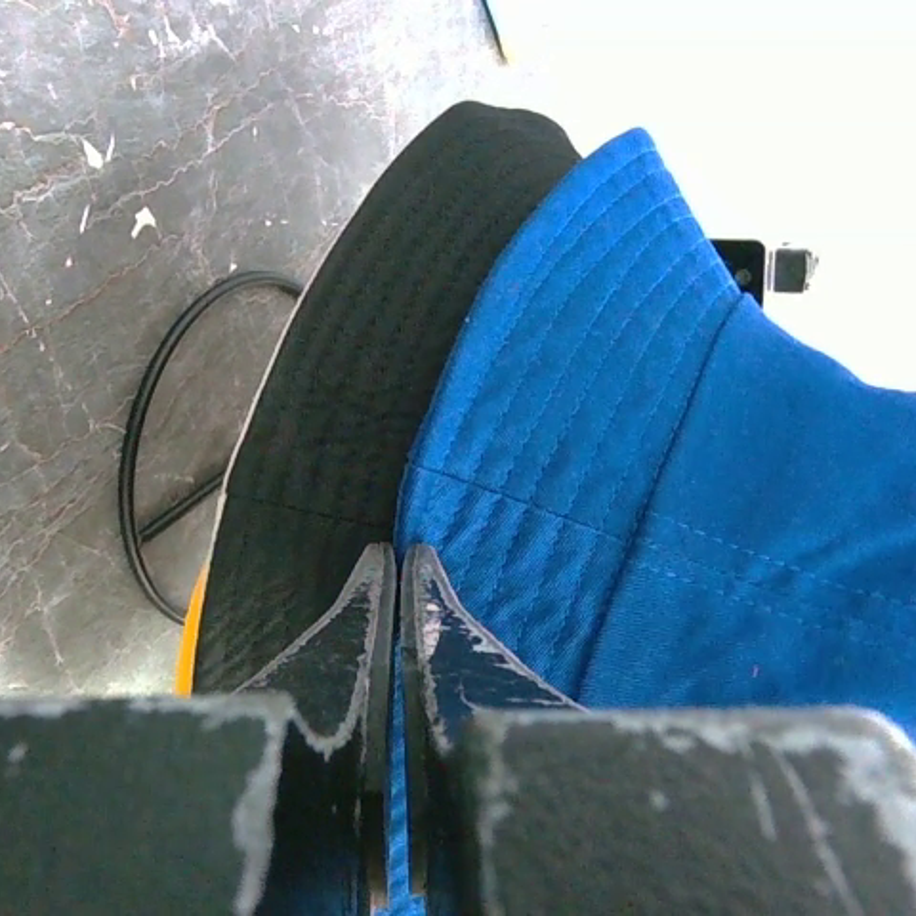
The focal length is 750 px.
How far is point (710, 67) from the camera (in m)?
0.60
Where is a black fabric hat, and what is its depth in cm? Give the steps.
Pixel: (317, 462)
Opposite edges: (275, 356), (417, 427)
Size in the image = sqrt((417 - 275)**2 + (427 - 356)**2) = 159 px
Actual size ~ 3.1 cm
Depth = focal length * actual size / size in the image = 750 * 3.1 / 159 = 14.6 cm
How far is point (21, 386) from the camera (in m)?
0.20
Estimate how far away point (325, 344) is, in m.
0.15
